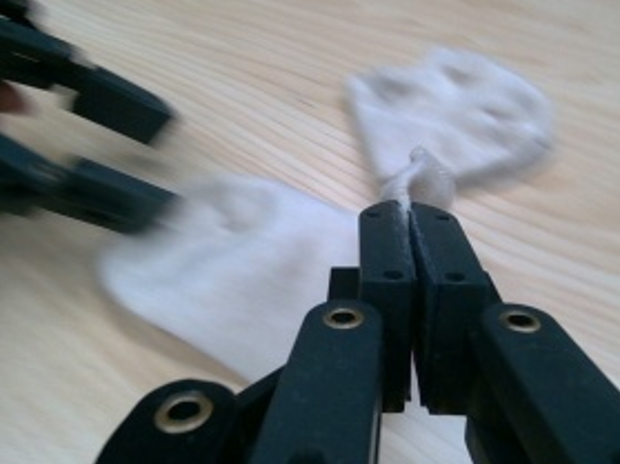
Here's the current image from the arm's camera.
distance camera the point at x=303, y=152
Tell me briefly. The depth is 23.2 cm.
From where the camera stands, is the point at x=532, y=92 or the point at x=201, y=280 closer? Tell me briefly. The point at x=201, y=280.
Which has the larger depth value, the point at x=23, y=225 or the point at x=221, y=291? Tell me briefly. The point at x=23, y=225 is the more distant one.
What depth does the camera see the point at x=398, y=351 at? Tell me briefly. 8.0 cm from the camera.
How far does the camera sit from the point at x=250, y=136? Tell me briefly. It's roughly 24.2 cm from the lens.
If I drew a straight line from the point at x=221, y=291 to the point at x=303, y=152, how long would it be? Tell me briefly. That's roughly 8.8 cm.
